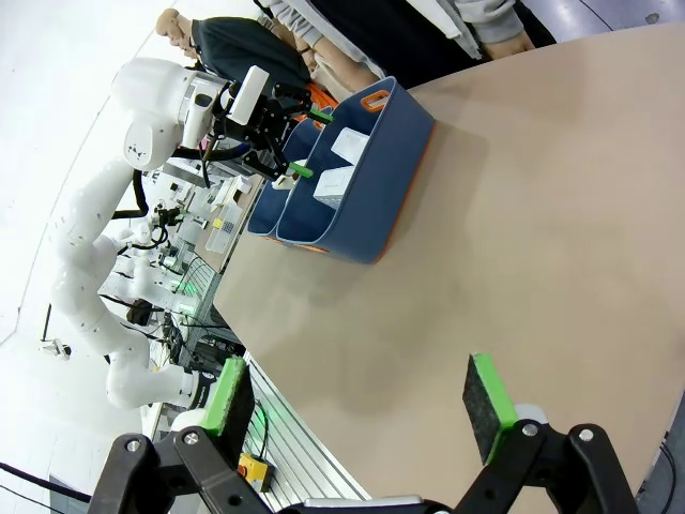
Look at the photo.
* **the point at (212, 245) range from camera:** 2.173 m
* **depth to the point at (182, 295):** 2.276 m
* **extra camera distance the point at (271, 151) compared to the point at (453, 224):** 0.114 m
